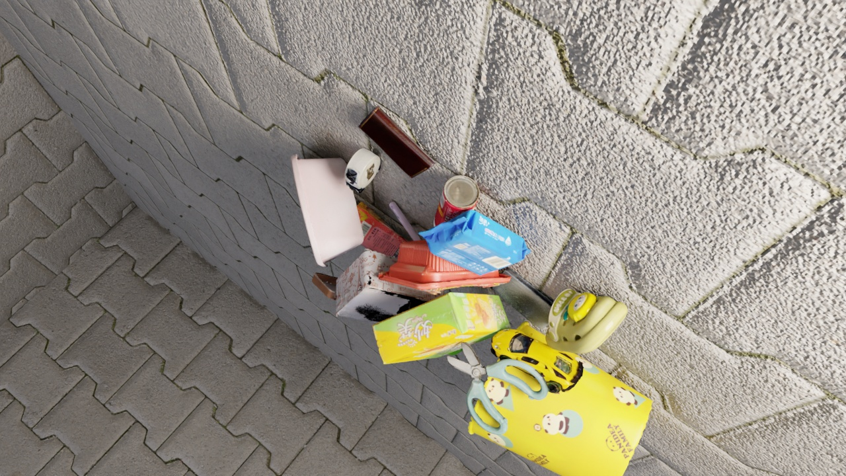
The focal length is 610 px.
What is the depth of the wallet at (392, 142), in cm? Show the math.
Opposite edges: (367, 115), (424, 171)
Real span across the line of sight ≈ 12.4 cm
Span in pixels = √((424 − 367)² + (171 − 115)²) = 80 px
Depth = focal length × real span / span in pixels = 610 × 12.4 / 80 = 94.5 cm
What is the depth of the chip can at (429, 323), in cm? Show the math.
Opposite edges: (391, 329), (467, 329)
Real span across the line of sight ≈ 17.1 cm
Span in pixels = 467 − 391 = 76 px
Depth = focal length × real span / span in pixels = 610 × 17.1 / 76 = 137.2 cm
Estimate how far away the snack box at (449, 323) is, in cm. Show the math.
Opposite edges: (378, 353), (501, 300)
Real span across the line of sight ≈ 22.8 cm
Span in pixels = √((501 − 378)² + (353 − 300)²) = 134 px
Depth = focal length × real span / span in pixels = 610 × 22.8 / 134 = 103.8 cm
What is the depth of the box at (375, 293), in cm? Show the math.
Opposite edges: (313, 279), (440, 294)
Real span across the line of sight ≈ 24.9 cm
Span in pixels = √((440 − 313)² + (294 − 279)²) = 128 px
Depth = focal length × real span / span in pixels = 610 × 24.9 / 128 = 118.7 cm
